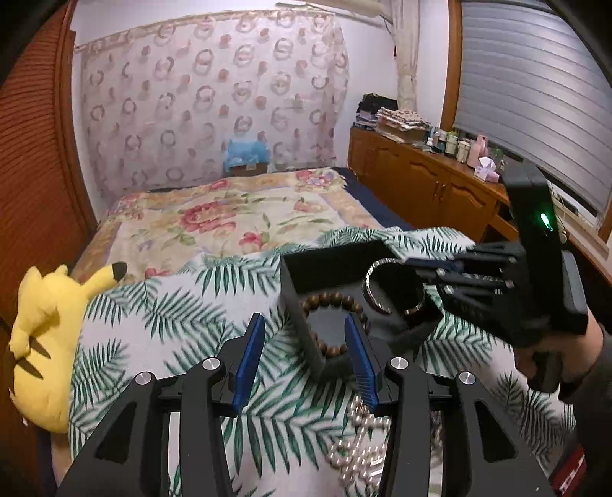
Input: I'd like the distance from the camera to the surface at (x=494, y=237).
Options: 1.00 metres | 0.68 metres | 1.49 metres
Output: 1.00 metres
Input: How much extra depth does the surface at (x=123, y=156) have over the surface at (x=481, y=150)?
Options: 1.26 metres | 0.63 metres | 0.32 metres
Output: 0.32 metres
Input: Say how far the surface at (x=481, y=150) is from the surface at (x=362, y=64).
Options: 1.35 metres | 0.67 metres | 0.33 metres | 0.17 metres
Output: 1.35 metres
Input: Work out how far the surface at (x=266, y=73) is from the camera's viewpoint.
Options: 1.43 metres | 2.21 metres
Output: 1.43 metres
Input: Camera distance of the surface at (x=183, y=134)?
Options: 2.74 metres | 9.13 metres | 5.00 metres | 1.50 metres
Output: 1.50 metres
